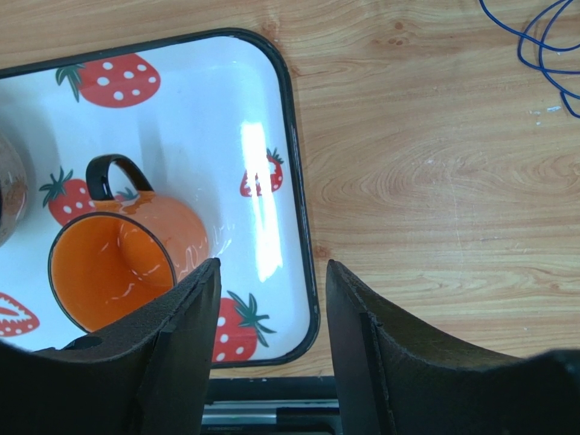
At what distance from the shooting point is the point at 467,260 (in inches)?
12.46

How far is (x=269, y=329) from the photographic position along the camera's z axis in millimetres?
338

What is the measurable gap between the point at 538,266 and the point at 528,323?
49mm

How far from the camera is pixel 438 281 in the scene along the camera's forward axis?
0.322 meters

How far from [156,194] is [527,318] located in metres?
0.315

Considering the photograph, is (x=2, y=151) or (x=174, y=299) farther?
(x=2, y=151)

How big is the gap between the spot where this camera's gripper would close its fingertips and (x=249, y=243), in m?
0.175

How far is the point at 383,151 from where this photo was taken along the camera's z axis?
0.991 ft

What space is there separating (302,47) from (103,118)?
167mm

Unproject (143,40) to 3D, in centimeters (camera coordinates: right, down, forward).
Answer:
(-11.3, -13.5, 29.6)

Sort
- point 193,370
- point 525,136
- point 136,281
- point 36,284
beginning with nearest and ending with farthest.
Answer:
point 193,370 → point 525,136 → point 136,281 → point 36,284

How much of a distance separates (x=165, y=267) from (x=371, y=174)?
18.4 cm

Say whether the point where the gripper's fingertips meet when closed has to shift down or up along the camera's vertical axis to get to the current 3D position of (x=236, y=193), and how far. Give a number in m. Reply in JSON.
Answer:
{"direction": "up", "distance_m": 0.040}

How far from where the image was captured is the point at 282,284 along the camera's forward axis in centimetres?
32.8

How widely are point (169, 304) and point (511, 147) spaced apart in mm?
287

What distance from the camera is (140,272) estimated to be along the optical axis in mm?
326

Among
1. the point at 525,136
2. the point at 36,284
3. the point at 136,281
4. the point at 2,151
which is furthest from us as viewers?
the point at 36,284

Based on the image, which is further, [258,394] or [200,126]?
[258,394]

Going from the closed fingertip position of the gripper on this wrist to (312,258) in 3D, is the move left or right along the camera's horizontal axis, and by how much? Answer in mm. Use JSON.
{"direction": "right", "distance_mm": 24}

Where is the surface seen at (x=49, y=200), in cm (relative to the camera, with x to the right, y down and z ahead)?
(-20.7, -1.4, 32.8)

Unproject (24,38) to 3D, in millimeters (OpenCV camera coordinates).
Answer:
(-212, -143, 302)

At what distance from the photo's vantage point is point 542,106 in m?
0.287

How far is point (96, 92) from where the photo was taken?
303 mm

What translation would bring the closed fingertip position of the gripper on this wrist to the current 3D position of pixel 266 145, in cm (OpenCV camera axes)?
(-1.2, -7.5, 15.4)

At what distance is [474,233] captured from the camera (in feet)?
1.021

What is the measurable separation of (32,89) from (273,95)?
0.195 metres

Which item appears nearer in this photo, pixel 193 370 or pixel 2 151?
pixel 193 370
